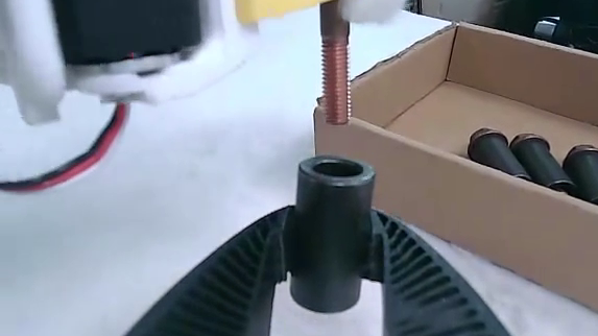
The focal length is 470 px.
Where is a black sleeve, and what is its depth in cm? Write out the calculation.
Pixel: (334, 187)
Edges: (324, 312), (333, 156)
Size in pixels = sqrt((333 - 324)^2 + (312 - 156)^2) = 156 px
Real size ≈ 4.1 cm
Distance from the camera = focal length * real size / size in pixels = 470 * 4.1 / 156 = 12.4 cm
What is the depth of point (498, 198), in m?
0.170
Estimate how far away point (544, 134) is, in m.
0.272
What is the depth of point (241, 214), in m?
0.209
